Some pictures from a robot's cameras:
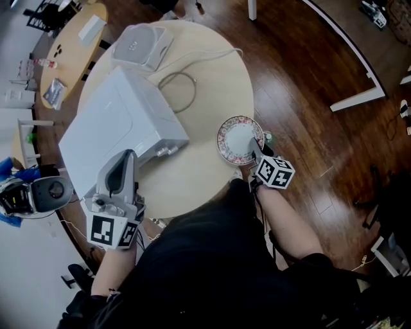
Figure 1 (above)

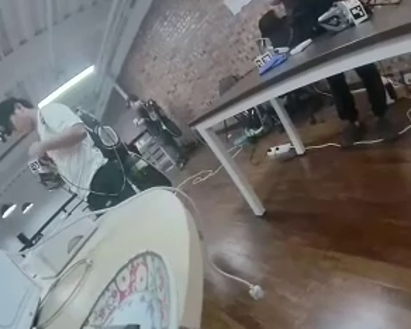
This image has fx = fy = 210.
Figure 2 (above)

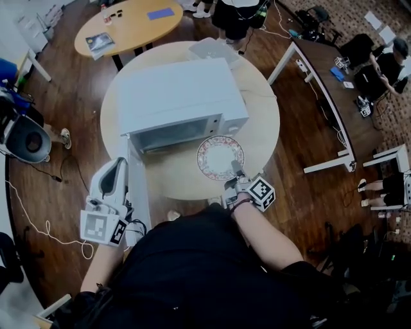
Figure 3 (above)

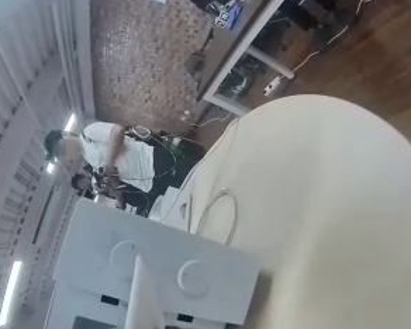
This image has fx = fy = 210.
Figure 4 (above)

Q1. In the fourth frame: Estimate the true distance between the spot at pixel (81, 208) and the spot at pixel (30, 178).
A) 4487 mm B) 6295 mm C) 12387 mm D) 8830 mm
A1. A

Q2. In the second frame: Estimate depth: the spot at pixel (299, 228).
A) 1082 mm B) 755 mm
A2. A

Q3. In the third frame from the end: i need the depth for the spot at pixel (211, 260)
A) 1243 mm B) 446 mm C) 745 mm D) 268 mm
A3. A

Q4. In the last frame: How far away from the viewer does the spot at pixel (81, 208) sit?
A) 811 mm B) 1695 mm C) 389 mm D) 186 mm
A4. D

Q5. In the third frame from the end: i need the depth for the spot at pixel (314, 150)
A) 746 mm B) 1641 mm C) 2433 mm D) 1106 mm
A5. B

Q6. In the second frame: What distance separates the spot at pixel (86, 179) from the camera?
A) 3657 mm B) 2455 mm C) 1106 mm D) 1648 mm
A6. C

